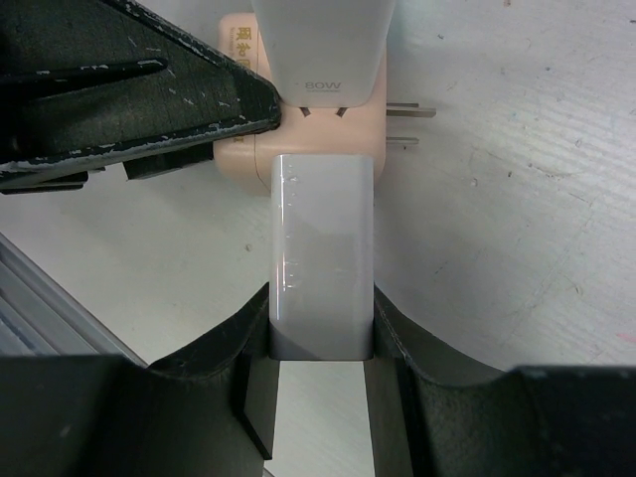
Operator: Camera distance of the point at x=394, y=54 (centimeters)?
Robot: 17 cm
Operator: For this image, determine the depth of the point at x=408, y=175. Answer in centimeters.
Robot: 18 cm
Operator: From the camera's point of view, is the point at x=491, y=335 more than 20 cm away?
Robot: No
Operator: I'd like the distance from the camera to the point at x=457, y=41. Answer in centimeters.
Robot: 16 cm
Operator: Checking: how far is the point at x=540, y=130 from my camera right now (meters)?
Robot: 0.15 m
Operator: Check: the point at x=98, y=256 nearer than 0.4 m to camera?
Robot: Yes
